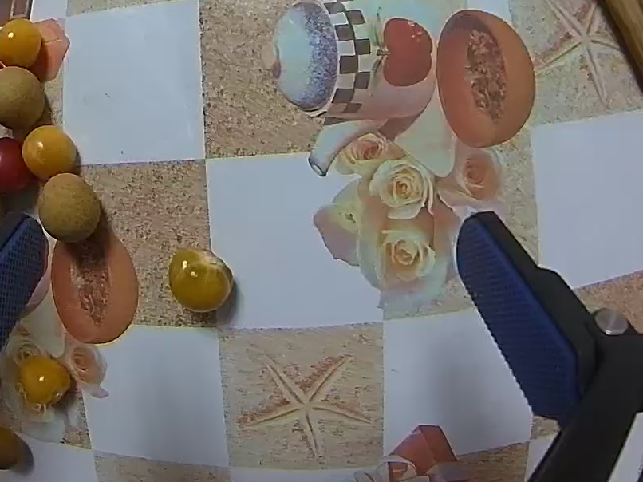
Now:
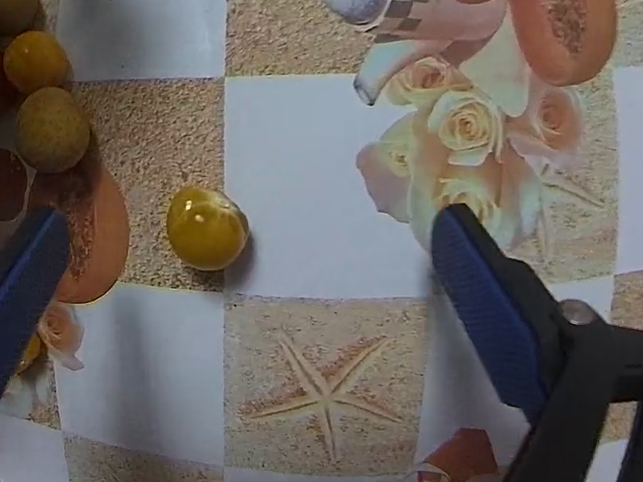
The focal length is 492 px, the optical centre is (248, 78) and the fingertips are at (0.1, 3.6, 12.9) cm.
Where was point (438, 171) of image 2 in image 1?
[380, 225]
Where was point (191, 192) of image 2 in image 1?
[185, 253]
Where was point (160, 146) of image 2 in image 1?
[158, 216]
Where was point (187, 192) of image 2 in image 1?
[183, 253]
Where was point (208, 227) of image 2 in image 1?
[201, 280]
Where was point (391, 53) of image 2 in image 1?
[338, 133]
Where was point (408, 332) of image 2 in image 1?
[366, 350]
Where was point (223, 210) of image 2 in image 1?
[212, 266]
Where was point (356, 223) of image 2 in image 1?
[318, 268]
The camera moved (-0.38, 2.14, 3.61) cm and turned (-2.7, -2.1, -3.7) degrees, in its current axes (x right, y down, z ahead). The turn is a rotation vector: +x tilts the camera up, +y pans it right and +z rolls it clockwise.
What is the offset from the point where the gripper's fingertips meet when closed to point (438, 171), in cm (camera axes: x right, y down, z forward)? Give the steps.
Same point in image 1: (380, 225)
Lens distortion: large, but it mostly cancels out here
Corrected for the turn = (380, 225) rotated by (2.7, 2.1, 3.7) degrees = (389, 210)
Shift in x = 389 - 438 = -49 px
Pixels from centre = 389 - 248 = 141 px
Depth = (focal length * move right - pixels from centre * move ahead) / shift = (492 * (-0.38) - 141 * 3.61) / (-49) = (-186.96 - 509.01) / (-49) = -695.97 / (-49) = 14.2 cm
Right of the camera ≈ 5.8 cm
Down from the camera ≈ 2.9 cm
From the fingertips = (right, down, depth) - fingertips = (5.8, 2.9, 14.2) - (0.1, 3.6, 12.9) = (5.7, -0.7, 1.3) cm
If I closed now, would that point be between the fingertips? no
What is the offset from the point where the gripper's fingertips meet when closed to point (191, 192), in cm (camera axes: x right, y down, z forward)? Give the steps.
Same point in image 1: (185, 253)
Lens distortion: too large to triangulate
Depth ≈ 13.1 cm
Right of the camera = (x - centre x) * depth / focal length = (191 - 248) * 13.1 / 492 = -1.5 cm
Down from the camera = (y - centre y) * depth / focal length = (192 - 78) * 13.1 / 492 = 3.0 cm
From the fingertips = (right, down, depth) - fingertips = (-1.5, 3.0, 13.1) - (0.1, 3.6, 12.9) = (-1.6, -0.6, 0.2) cm
If I closed now, would that point be between the fingertips? yes
